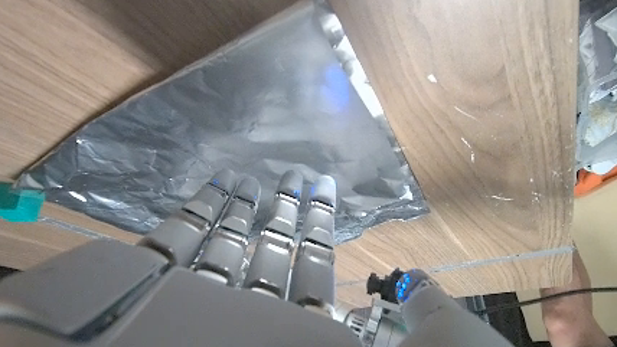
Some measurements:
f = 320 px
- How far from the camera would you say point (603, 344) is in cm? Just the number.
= 115.1
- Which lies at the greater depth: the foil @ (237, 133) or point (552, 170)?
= point (552, 170)
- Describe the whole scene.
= A grey robotic hand with its fingers extended is over a wrinkled sheet of silver foil on a light wood-grain surface. A small teal object sits at the left edge, and clear plastic and something orange are visible at the right. Part of a person's bare limb and a dark cable appear in the lower right corner.
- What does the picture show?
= A silver robotic hand reaches over a crinkled sheet of foil on a wooden surface.
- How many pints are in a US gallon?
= Eight pints
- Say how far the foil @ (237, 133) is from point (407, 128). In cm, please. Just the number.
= 11.8
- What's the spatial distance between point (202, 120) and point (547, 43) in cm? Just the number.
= 19.5
